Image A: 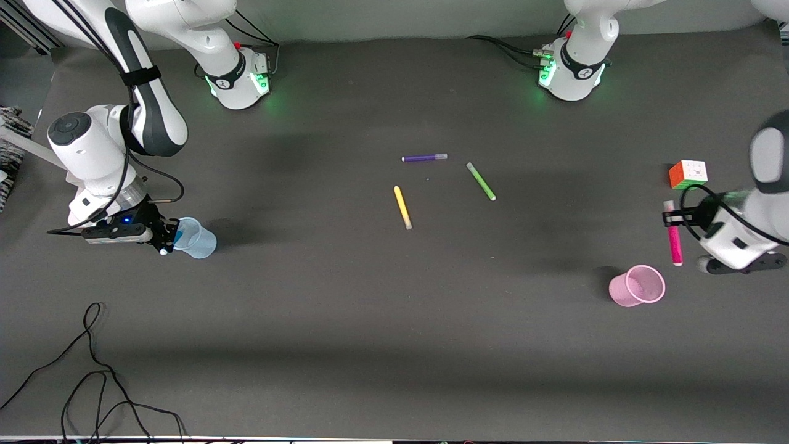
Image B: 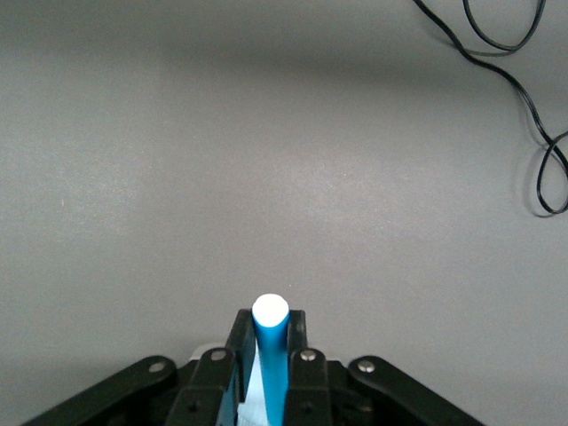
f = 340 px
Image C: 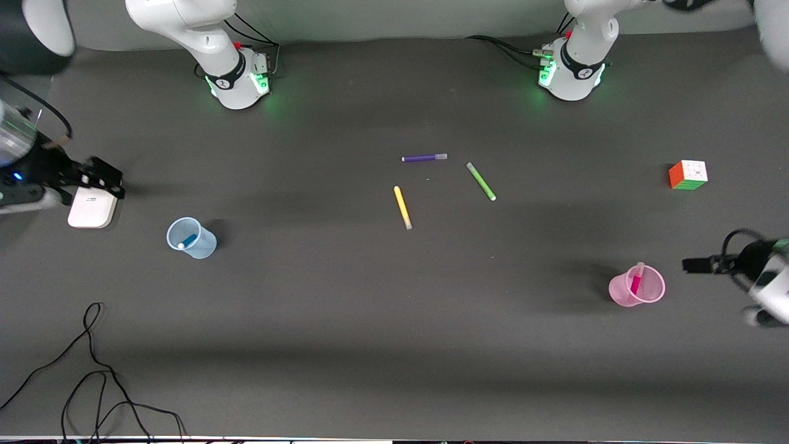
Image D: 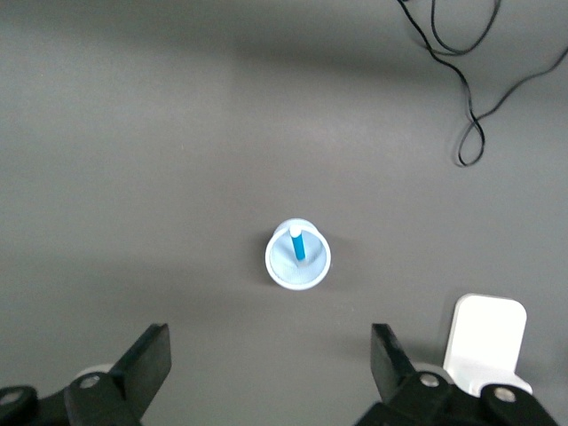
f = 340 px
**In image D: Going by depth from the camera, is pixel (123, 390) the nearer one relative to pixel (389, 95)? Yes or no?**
yes

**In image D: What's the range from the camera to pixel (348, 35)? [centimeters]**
approx. 53.4 cm

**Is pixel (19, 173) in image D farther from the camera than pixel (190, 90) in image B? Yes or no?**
yes

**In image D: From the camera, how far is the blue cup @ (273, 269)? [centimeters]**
approx. 48.9 cm

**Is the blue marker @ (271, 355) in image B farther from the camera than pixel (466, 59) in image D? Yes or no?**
no

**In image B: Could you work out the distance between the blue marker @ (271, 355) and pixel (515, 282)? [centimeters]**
approx. 28.0 cm

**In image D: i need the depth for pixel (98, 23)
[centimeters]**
approx. 52.0 cm

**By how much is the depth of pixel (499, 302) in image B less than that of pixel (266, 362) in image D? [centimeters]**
27.8 cm

